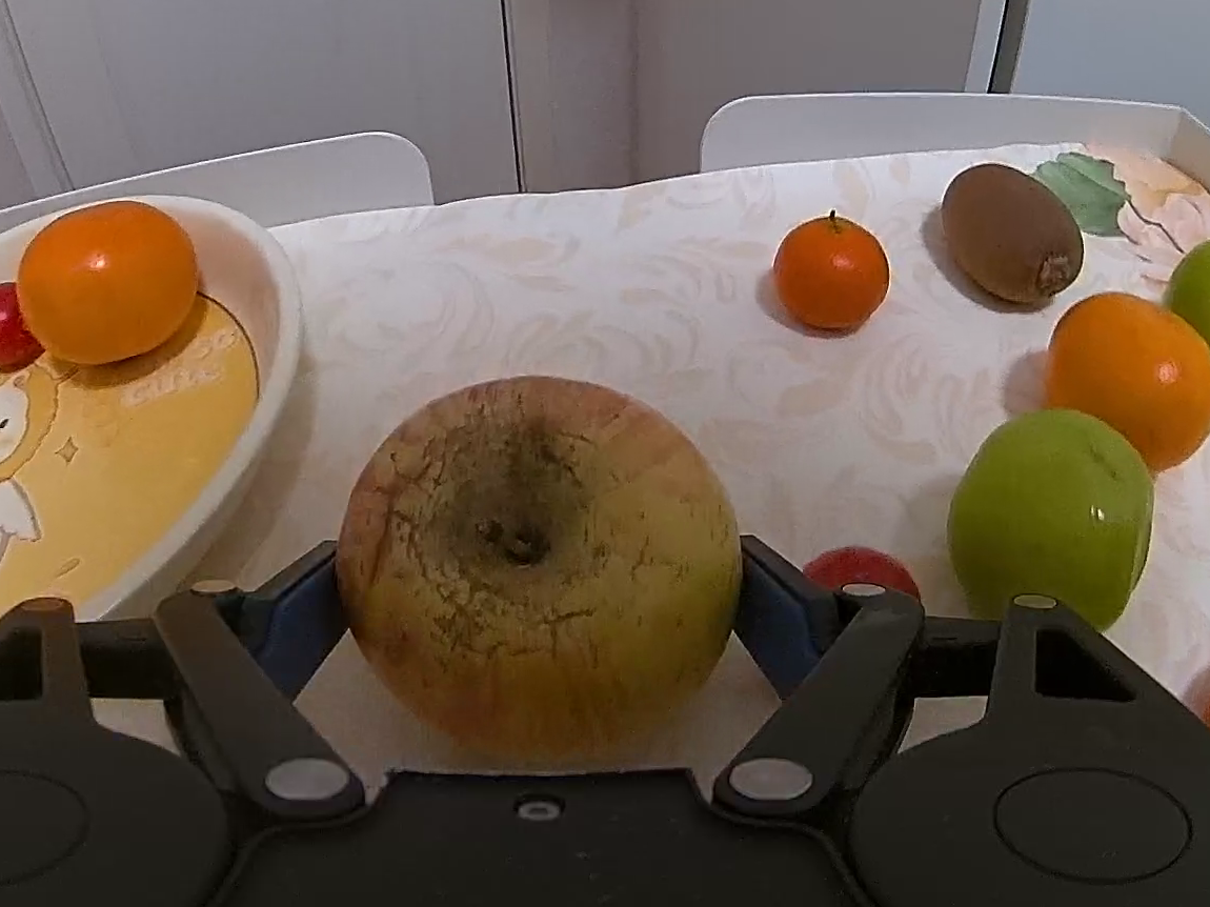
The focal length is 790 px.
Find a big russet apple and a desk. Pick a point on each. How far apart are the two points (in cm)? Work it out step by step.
Big russet apple: at (541, 563), depth ≈ 11.6 cm
Desk: at (551, 300), depth ≈ 25.1 cm
Gap across the image ≈ 5.3 cm
Depth gap = 25.1 - 11.6 = 13.5 cm
Straight-line distance = √(gap across the image² + depth gap²) = √(5.3² + 13.5²) = 14.5 cm
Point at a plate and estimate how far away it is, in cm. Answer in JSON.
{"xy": [257, 416], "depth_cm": 17.5}
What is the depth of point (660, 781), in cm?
6.2
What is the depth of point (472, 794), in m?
0.060
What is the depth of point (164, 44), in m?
0.994
